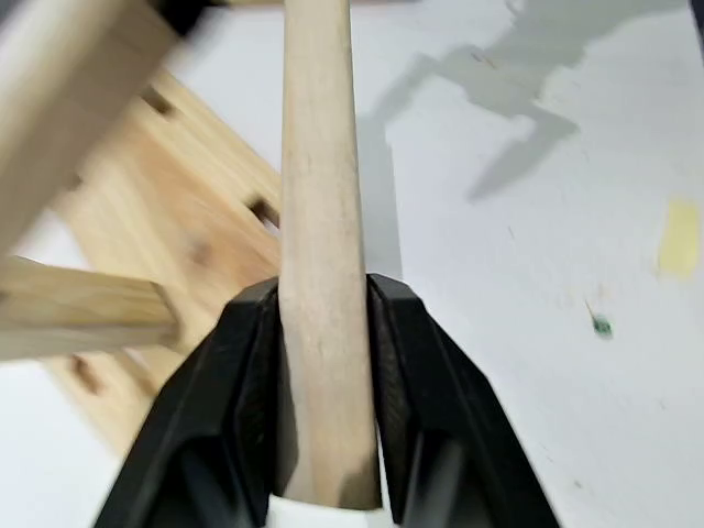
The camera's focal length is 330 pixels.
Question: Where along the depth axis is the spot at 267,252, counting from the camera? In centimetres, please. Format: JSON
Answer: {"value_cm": 20.9}

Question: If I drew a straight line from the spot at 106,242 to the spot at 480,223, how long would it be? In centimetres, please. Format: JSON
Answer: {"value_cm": 25.0}

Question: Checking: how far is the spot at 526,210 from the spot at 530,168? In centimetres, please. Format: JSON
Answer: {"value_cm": 3.2}

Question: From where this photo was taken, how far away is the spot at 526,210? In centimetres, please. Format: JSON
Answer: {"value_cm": 21.0}

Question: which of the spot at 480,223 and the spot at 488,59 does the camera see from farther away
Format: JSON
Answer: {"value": "spot at 488,59"}

